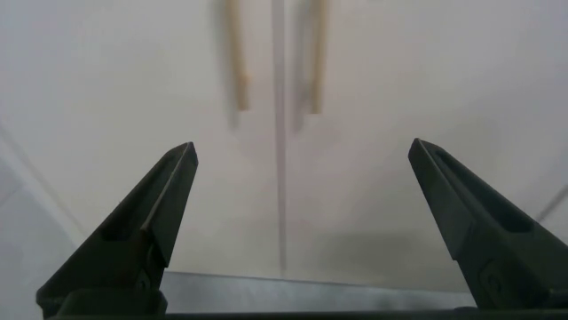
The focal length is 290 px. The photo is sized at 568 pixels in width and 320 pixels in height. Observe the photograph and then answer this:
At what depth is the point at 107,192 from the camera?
47.2cm

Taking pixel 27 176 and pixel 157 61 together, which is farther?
pixel 27 176

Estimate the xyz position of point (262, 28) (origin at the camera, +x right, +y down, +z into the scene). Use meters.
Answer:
(-0.019, -0.132, 0.283)

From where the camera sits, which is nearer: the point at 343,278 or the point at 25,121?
the point at 25,121

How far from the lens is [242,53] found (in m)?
0.302

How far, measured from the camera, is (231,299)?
2.414 ft

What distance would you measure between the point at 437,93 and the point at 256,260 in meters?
0.454

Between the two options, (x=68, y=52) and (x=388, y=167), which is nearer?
(x=68, y=52)

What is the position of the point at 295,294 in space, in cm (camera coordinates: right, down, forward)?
(3.6, 32.9, 74.1)

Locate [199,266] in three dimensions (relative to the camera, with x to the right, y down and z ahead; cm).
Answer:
(-17.8, 21.9, 63.1)

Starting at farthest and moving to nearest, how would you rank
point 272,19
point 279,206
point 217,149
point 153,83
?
point 279,206 > point 217,149 > point 153,83 > point 272,19

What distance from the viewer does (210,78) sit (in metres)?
0.324

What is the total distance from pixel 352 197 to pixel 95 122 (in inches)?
14.63

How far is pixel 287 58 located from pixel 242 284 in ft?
2.069

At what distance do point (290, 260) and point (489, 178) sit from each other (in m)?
0.380

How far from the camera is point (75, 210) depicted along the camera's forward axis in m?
0.511

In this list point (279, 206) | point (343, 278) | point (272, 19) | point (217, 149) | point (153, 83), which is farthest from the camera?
point (343, 278)

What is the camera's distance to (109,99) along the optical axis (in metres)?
0.349

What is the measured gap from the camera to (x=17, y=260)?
47.9 cm

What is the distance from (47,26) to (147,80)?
101mm

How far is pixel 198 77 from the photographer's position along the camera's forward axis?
324mm

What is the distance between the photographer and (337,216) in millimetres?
486

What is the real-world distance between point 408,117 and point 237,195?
0.271m
